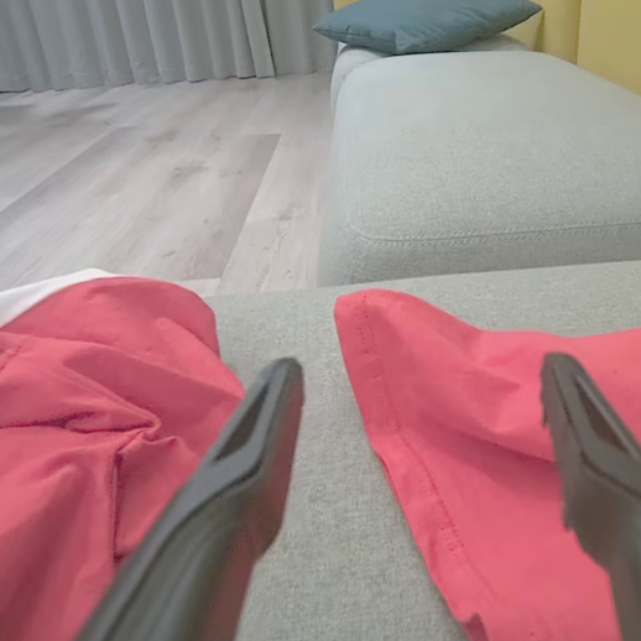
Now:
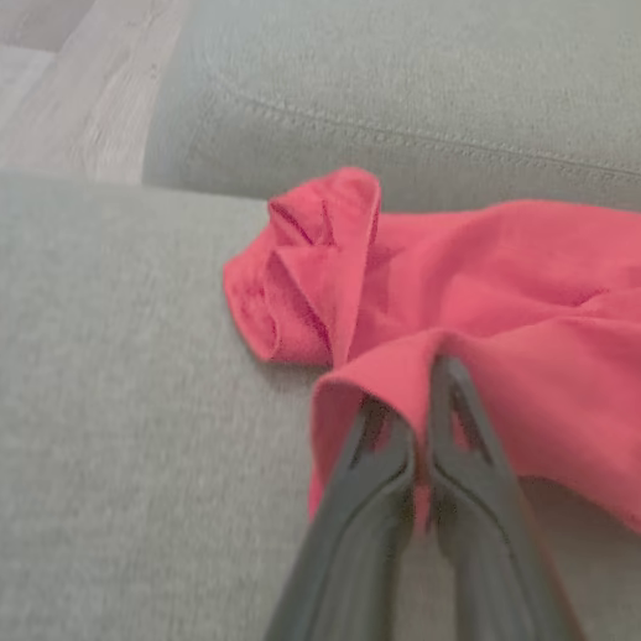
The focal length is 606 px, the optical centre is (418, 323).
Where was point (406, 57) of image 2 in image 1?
[470, 193]
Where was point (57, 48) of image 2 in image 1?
[220, 275]
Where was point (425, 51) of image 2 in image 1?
[480, 187]
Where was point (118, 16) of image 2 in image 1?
[255, 245]
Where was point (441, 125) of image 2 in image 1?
[501, 224]
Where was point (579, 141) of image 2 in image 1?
[596, 212]
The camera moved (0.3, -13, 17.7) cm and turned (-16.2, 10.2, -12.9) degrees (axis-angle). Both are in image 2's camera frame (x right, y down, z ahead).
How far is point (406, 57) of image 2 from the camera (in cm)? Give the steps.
In image 1: (470, 193)
Lens distortion: small
Corrected for the turn = (470, 193) rotated by (16.2, -10.2, 12.9) degrees = (413, 3)
Shift in y = 3 - 57 = -54 px
Pixels from centre = 3 - 323 = -320 px
Depth = (focal length × move down - pixels from centre × move ahead) / shift = (606 × (-13) - (-320) × 17.7) / (-54) = (-7878 - (-5664)) / (-54) = -2214 / (-54) = 41.0 cm
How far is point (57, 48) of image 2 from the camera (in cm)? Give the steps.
In image 1: (220, 275)
Lens distortion: too large to triangulate
Estimated depth ≈ 95.1 cm
